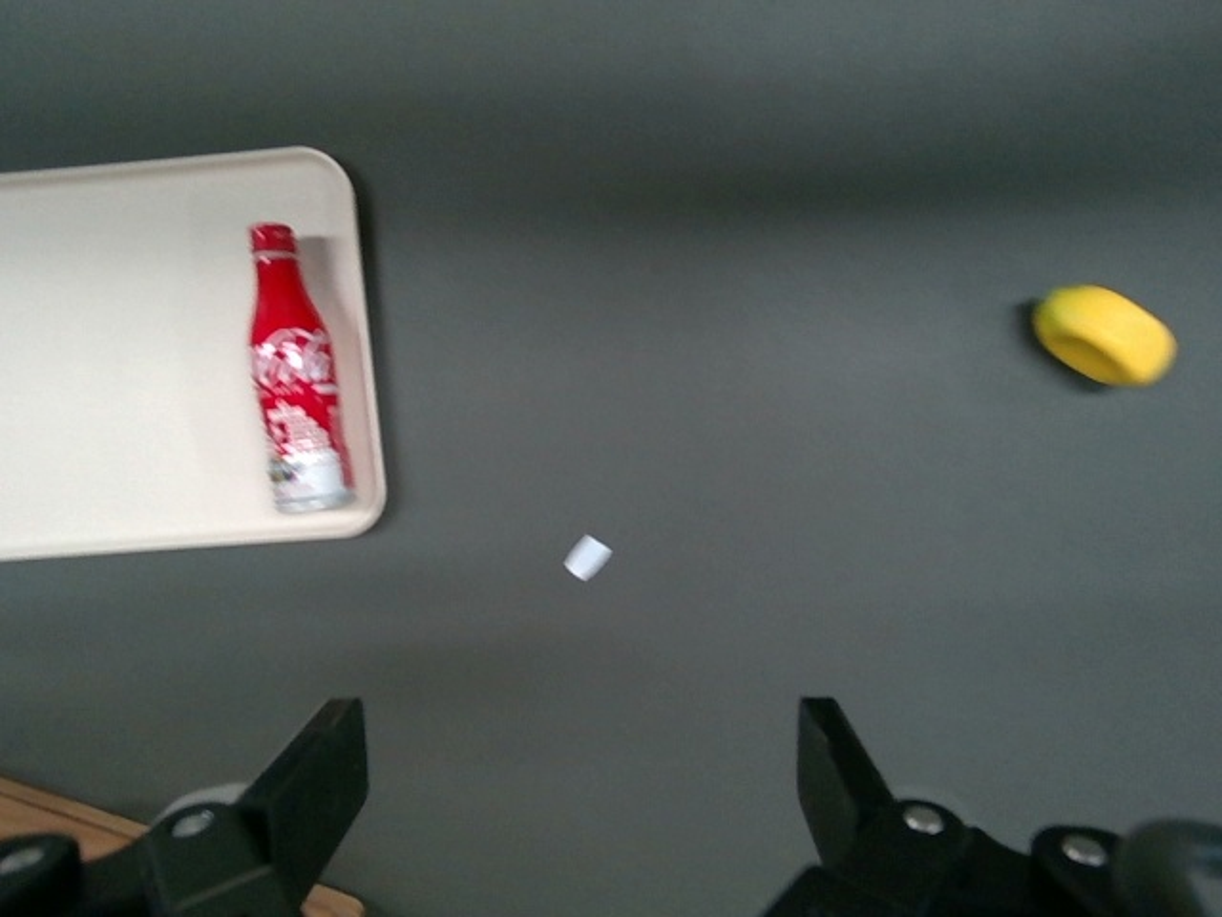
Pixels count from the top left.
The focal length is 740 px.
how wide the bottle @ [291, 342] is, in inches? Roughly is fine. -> 2in
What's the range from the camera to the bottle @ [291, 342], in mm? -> 480mm
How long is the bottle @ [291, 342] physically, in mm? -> 191mm
